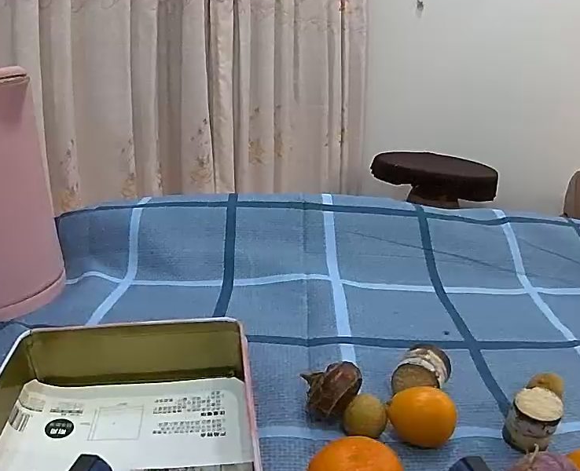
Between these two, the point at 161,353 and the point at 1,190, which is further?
the point at 1,190

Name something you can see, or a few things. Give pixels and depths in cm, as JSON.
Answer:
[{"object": "tabletop", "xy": [350, 293], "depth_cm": 43.8}]

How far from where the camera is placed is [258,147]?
6.283 ft

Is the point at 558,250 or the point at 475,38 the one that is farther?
the point at 475,38

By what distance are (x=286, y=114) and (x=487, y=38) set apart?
1.26 m

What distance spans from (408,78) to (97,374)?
103.38 inches

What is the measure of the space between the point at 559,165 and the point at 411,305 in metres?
2.43

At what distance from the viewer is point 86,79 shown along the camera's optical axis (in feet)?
3.93

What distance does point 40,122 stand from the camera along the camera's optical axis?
1.04 metres

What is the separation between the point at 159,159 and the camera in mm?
1495

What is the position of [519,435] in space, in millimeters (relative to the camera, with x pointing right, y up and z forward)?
(139, -113, 247)

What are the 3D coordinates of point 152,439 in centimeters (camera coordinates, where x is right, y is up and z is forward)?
(-8.0, -11.6, 25.4)

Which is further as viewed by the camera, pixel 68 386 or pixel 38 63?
pixel 38 63

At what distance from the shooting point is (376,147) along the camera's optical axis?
9.038 feet

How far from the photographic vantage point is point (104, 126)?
126.4 cm

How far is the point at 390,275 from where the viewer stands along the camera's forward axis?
1.557 ft

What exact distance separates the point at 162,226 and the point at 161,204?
3.4cm

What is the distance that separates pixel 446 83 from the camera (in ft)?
8.29
